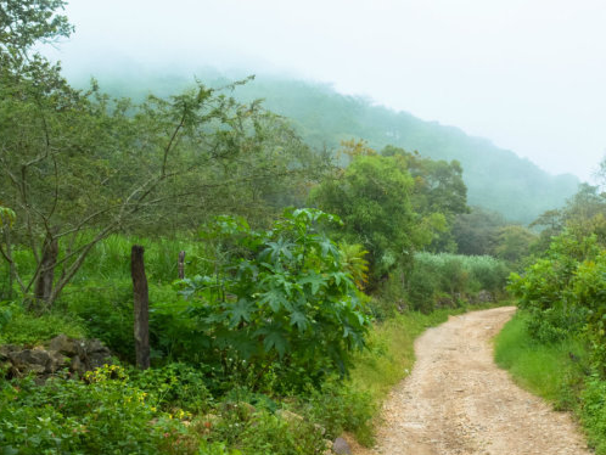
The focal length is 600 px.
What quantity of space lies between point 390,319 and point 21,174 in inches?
594

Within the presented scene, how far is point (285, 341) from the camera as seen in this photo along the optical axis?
687 centimetres

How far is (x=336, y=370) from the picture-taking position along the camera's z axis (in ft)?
25.1

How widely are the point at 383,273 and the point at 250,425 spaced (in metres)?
19.0

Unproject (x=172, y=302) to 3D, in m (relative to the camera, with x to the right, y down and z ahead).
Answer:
(-1.63, 0.94, 7.92)

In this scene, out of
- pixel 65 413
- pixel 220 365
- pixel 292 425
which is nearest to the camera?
pixel 65 413

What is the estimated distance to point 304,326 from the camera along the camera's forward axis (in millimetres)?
6694

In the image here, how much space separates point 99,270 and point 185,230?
1.79 m

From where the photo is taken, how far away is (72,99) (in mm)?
9109

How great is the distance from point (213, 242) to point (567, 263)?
9888 mm

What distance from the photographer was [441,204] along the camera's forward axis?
49.2 m

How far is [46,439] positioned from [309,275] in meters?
3.32

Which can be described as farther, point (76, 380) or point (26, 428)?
point (76, 380)

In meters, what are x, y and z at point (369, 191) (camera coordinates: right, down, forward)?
(2.66, -1.43, 23.53)

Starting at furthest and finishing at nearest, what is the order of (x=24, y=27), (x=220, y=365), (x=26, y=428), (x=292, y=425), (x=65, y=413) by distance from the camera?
(x=24, y=27), (x=220, y=365), (x=292, y=425), (x=65, y=413), (x=26, y=428)

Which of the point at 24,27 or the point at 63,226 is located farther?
the point at 24,27

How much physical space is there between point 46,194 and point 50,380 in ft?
12.3

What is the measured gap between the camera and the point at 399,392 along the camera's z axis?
11.8 m

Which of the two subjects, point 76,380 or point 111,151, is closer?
point 76,380

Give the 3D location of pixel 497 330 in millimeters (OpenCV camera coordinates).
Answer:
(7140, 3776, 21481)

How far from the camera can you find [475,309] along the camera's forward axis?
32.2 meters

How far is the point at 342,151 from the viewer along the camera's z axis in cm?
3762

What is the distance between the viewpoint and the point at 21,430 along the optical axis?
442 centimetres
